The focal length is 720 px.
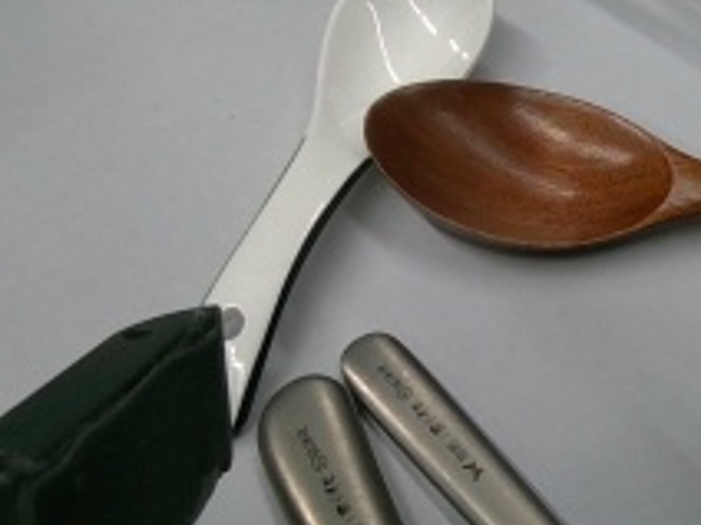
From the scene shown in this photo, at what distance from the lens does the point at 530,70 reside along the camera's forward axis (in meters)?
0.184

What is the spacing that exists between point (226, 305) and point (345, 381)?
2.6 cm

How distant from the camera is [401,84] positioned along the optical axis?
0.557ft

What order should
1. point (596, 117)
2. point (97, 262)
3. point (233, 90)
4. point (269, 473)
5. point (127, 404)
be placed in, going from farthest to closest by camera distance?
point (233, 90), point (97, 262), point (596, 117), point (269, 473), point (127, 404)

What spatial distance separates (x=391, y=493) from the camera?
0.401ft

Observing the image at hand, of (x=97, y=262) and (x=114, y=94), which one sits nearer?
(x=97, y=262)

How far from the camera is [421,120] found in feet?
0.504

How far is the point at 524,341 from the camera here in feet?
0.443

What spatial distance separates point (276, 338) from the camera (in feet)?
0.486

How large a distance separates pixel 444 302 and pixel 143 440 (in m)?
0.086

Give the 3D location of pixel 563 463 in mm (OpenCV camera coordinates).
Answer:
(37, 35, 119)

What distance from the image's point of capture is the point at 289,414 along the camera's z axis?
130 mm

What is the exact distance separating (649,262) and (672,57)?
0.069 m

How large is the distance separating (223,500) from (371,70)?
102 millimetres

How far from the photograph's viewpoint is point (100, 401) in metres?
0.064

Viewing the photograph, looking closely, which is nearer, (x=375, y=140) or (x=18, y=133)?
(x=375, y=140)

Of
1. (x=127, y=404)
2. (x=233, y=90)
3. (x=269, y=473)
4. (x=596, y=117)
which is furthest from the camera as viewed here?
(x=233, y=90)

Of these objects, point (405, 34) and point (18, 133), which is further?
point (18, 133)

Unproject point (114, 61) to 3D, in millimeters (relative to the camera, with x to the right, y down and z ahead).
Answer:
(-65, -57, 220)

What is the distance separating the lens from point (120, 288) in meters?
0.165

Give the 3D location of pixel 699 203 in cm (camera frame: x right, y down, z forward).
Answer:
(7.0, -1.2, 13.5)

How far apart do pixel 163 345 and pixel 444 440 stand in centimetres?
6.3

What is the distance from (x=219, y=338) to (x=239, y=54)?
0.148 metres
